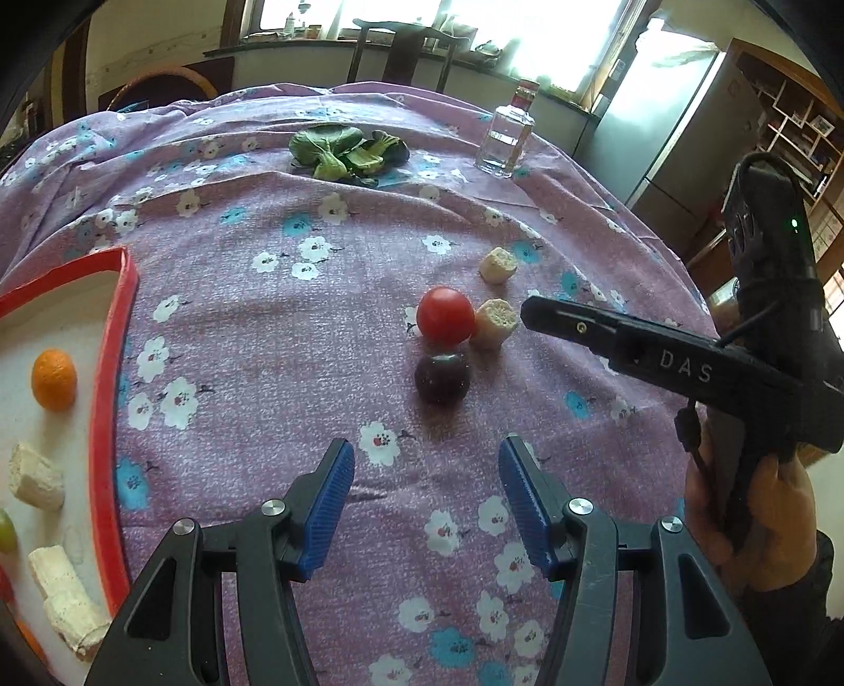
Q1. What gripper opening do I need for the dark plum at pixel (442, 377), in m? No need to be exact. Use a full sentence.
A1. From the image, the width of the dark plum at pixel (442, 377) is estimated at 0.03 metres.

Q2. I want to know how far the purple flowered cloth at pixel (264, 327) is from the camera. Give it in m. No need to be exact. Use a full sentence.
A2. Seen from the camera, the purple flowered cloth at pixel (264, 327) lies at a depth of 0.16 metres.

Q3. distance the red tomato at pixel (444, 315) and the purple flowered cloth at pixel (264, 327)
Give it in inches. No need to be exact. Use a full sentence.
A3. The red tomato at pixel (444, 315) and the purple flowered cloth at pixel (264, 327) are 4 inches apart.

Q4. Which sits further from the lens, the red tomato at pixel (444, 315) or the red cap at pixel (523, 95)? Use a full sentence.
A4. For the red cap at pixel (523, 95) versus the red tomato at pixel (444, 315), the deeper object is the red cap.

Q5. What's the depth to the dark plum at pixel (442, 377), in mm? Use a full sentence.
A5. The distance from the camera to the dark plum at pixel (442, 377) is 155 millimetres.

